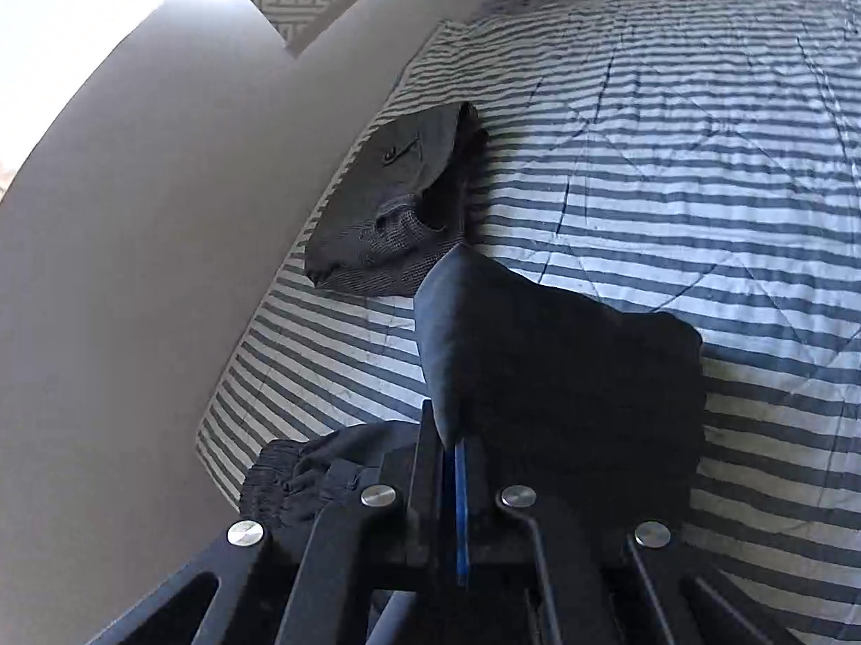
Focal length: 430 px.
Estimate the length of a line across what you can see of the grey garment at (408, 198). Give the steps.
Physical size ≈ 23.4 cm
Edge pixels: (349, 293), (469, 103)
Size in pixels = √((469 − 349)² + (293 − 103)²) = 225 px
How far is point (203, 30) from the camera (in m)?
0.425
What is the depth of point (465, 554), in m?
0.067
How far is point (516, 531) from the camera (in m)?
0.071
